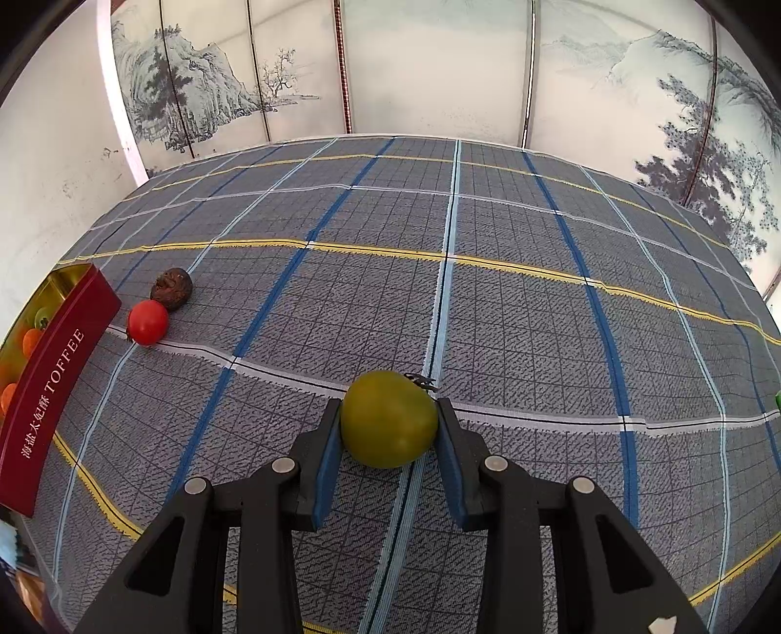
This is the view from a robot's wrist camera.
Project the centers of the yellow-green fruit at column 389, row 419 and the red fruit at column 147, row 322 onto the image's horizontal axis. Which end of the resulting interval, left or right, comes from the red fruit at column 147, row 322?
Left.

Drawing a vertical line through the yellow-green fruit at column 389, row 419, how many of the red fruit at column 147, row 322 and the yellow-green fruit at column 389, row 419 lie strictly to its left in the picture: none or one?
One.

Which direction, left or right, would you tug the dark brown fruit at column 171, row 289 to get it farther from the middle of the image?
Left.

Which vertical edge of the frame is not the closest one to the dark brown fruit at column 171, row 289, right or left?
Right.

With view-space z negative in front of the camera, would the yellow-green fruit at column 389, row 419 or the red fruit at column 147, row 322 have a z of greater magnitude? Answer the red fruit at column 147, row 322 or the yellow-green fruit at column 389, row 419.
The red fruit.

